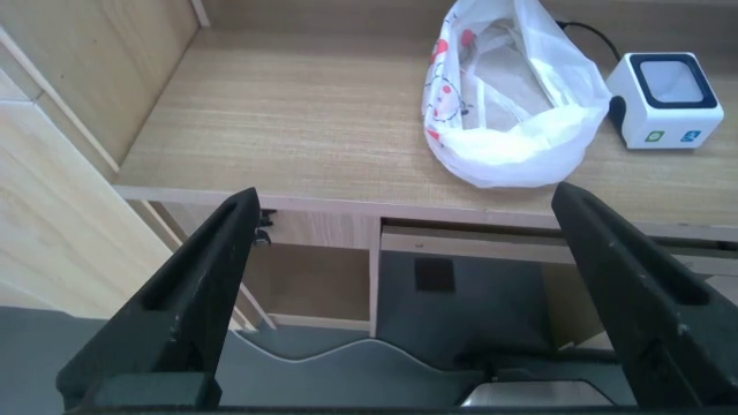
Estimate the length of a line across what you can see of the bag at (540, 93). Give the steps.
Actual span ≈ 24.1 cm
Edges: (424, 93), (610, 93)
Span in pixels = 610 - 424 = 186 px
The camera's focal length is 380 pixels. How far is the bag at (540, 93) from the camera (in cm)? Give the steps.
Distance = focal length · actual span / span in pixels = 380 · 24.1 / 186 = 49.2 cm
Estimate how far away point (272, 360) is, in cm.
102.5
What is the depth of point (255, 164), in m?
0.46
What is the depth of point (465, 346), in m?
1.04
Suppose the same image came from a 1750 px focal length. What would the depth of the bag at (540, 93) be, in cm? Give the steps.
Distance = focal length · actual span / span in pixels = 1750 · 24.1 / 186 = 226.7 cm
